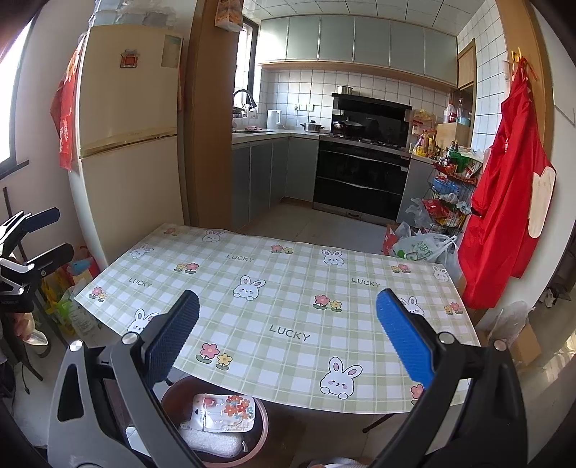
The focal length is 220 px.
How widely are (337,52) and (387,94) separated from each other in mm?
757

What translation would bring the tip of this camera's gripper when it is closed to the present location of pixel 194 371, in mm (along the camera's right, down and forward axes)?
(-191, 250, 227)

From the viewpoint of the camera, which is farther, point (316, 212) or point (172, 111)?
point (316, 212)

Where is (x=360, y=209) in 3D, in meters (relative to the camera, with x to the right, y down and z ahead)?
(0.748, -0.222, 2.206)

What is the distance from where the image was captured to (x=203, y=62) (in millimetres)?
754

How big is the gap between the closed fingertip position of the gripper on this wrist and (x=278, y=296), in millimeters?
472

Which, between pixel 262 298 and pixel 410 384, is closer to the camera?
pixel 410 384

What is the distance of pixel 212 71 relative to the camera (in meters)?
0.829

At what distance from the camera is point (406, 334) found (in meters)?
0.078

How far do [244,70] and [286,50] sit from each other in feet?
1.944

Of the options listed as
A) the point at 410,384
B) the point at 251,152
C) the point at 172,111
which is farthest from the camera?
the point at 251,152

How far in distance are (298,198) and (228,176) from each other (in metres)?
1.267

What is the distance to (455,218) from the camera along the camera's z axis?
1.280m

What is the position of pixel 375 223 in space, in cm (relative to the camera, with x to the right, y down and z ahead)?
(89.9, -7.3, 218.0)

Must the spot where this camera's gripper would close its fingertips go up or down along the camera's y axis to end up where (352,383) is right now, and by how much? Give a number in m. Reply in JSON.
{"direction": "down", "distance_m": 0.274}

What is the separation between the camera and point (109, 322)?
40.2 centimetres

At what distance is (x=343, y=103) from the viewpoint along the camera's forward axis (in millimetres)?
2163

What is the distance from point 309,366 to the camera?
15.64 inches

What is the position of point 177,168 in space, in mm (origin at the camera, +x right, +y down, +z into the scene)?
(-522, -293, 920)

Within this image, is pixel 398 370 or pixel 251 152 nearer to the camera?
pixel 398 370

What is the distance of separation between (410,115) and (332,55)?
107.3cm

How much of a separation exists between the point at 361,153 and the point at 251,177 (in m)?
1.072

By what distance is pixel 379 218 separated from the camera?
2.155 metres

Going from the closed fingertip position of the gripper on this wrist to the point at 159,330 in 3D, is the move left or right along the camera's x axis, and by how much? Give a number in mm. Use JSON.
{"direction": "left", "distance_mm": 54}

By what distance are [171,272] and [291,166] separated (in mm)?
1888

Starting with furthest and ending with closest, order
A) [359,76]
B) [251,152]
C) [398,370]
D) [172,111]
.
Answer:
1. [359,76]
2. [251,152]
3. [172,111]
4. [398,370]

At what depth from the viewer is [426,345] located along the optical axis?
0.210 ft
